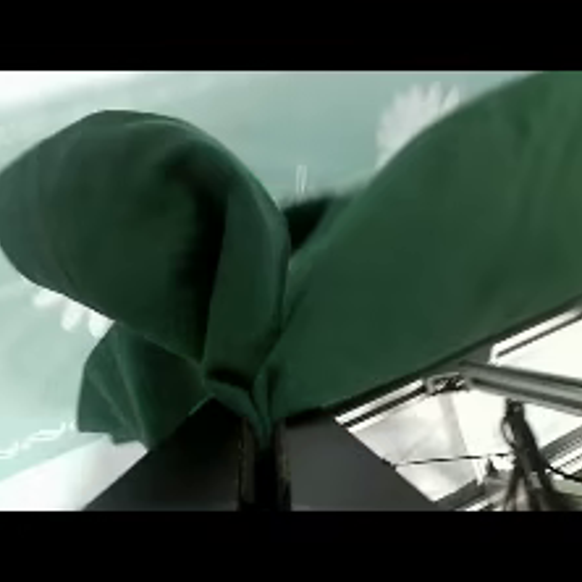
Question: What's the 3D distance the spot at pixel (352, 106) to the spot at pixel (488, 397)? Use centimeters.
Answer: 28.9 cm

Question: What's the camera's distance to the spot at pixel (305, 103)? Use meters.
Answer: 0.549 m

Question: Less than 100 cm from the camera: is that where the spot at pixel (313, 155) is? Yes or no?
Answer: yes

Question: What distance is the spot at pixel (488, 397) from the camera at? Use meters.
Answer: 0.575 m

